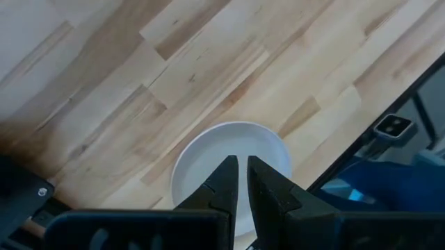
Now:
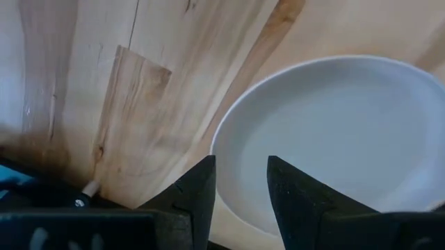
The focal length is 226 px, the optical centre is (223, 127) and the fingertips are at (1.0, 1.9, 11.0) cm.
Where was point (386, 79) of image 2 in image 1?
[266, 138]
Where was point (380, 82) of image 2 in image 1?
[264, 139]
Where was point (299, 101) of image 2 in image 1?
[228, 142]
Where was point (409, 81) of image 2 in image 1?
[272, 142]
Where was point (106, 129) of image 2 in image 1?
[98, 134]
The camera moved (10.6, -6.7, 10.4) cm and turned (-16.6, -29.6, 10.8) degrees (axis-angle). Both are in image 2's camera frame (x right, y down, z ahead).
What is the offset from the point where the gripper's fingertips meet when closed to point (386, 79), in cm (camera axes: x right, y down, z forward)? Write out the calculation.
In image 1: (266, 138)
Lens distortion: small
With the camera's turn undone = (266, 138) rotated by (16.6, 29.6, -10.8) degrees = (415, 38)
Shift in y = 38 − 79 = -41 px
Pixels from centre = 38 − 127 = -89 px
Depth = (focal length × move down − pixels from centre × move ahead) / shift = (226 × (-6.7) − (-89) × 10.4) / (-41) = (-1514.2 − (-925.6)) / (-41) = -588.6 / (-41) = 14.4 cm
Right of the camera = (x − centre x) × depth / focal length = (386 − 223) × 14.4 / 226 = 10.4 cm
Down from the camera = (y − centre y) × depth / focal length = (79 − 127) × 14.4 / 226 = -3.1 cm
From the fingertips = (right, down, depth) − fingertips = (10.4, -3.1, 14.4) − (1.0, 1.9, 11.0) = (9.4, -5.0, 3.4) cm
If I closed now, would that point be between the fingertips? no
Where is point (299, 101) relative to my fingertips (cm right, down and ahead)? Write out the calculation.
In image 1: (228, 142)
Lens distortion: small
With the camera's turn undone = (228, 142) rotated by (16.6, 29.6, -10.8) degrees = (357, 57)
Shift in x = 357 − 299 = 58 px
Pixels from centre = 357 − 223 = 134 px
Depth = (focal length × move right − pixels from centre × move ahead) / shift = (226 × 10.6 − 134 × 10.4) / 58 = (2395.6 − 1393.6) / 58 = 1002 / 58 = 17.3 cm
Right of the camera = (x − centre x) × depth / focal length = (299 − 223) × 17.3 / 226 = 5.8 cm
Down from the camera = (y − centre y) × depth / focal length = (101 − 127) × 17.3 / 226 = -2.0 cm
From the fingertips = (right, down, depth) − fingertips = (5.8, -2.0, 17.3) − (1.0, 1.9, 11.0) = (4.8, -3.9, 6.3) cm
If I closed now, would that point be between the fingertips? no
